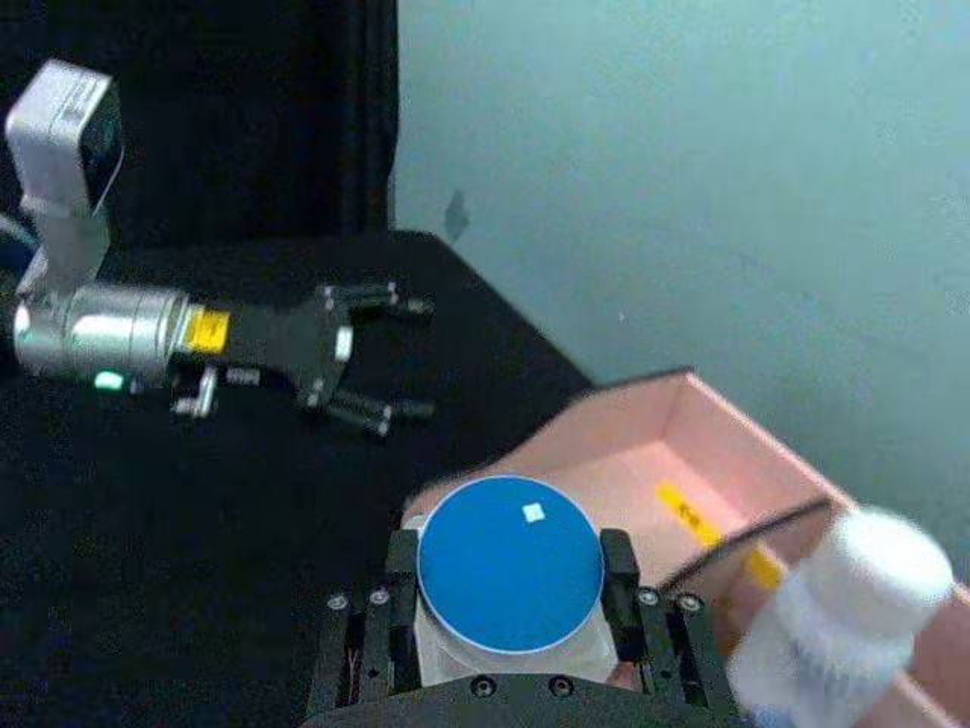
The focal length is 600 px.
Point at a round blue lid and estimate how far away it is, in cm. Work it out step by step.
Pixel: (510, 557)
Edge pixels: (419, 564), (602, 564)
Apparent size = 602 - 419 = 183 px
Actual size ≈ 4.6 cm
Depth = focal length * actual size / apparent size = 600 * 4.6 / 183 = 15.1 cm
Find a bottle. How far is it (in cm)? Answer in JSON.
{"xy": [826, 645], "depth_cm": 19.7}
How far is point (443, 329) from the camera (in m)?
0.646
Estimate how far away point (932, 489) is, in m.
0.341
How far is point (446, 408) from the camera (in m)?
0.534
